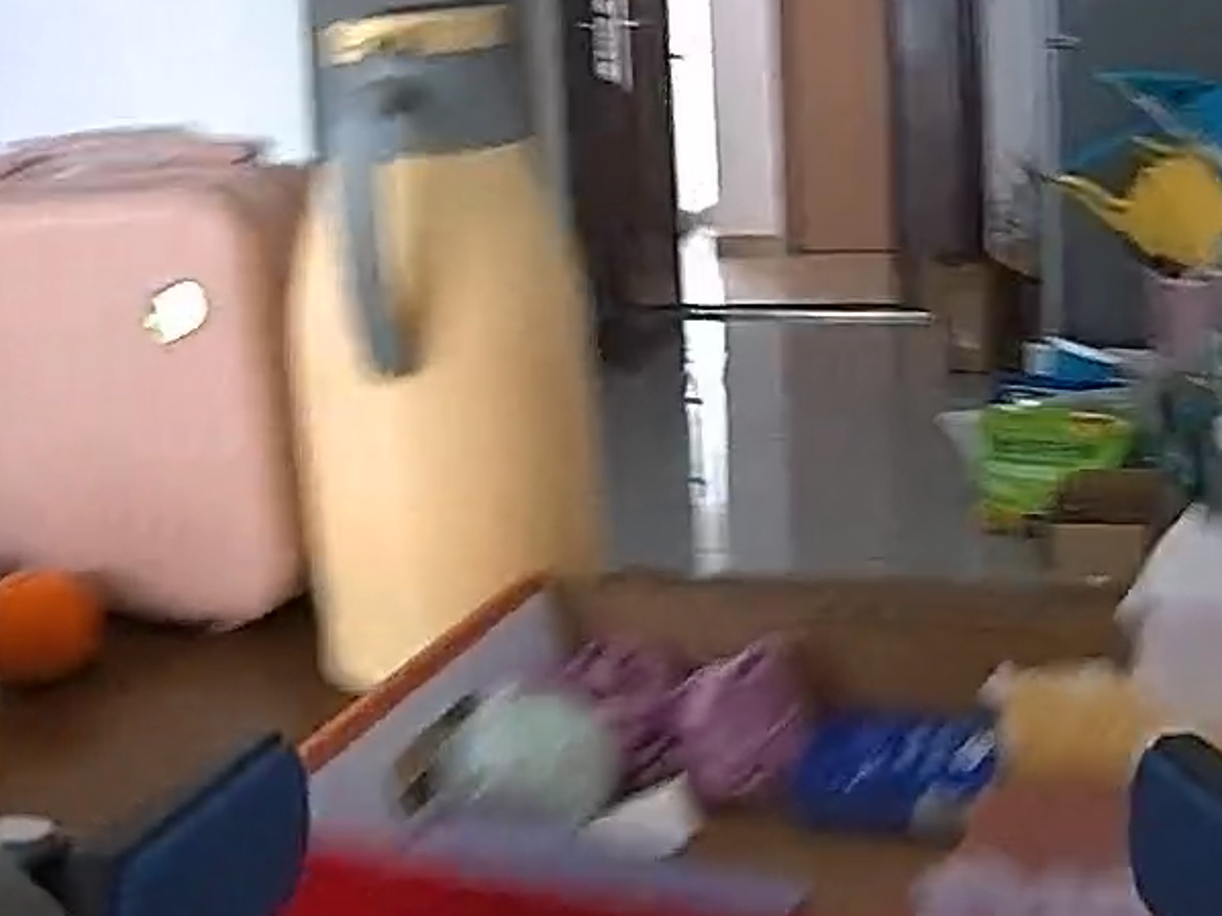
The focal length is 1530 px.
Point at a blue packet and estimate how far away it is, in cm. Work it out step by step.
Position in the image: (896, 764)
Opposite edges: (779, 774), (998, 771)
Apparent span = √((998 − 779)² + (774 − 771)²) = 219 px
Physical span ≈ 8.2 cm
Distance from the camera = focal length × physical span ÷ apparent span = 1530 × 8.2 ÷ 219 = 57.3 cm
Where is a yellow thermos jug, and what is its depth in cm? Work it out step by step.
Position in the image: (447, 355)
Opposite edges: (291, 361), (587, 330)
Apparent span = √((587 − 291)² + (361 − 330)²) = 298 px
Physical span ≈ 13.7 cm
Distance from the camera = focal length × physical span ÷ apparent span = 1530 × 13.7 ÷ 298 = 70.3 cm
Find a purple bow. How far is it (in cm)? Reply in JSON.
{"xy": [702, 713], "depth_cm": 57.6}
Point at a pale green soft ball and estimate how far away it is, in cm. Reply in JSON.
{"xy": [539, 753], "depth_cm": 52.9}
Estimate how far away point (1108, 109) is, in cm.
312.5
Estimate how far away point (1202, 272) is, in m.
2.587
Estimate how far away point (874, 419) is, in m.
3.934
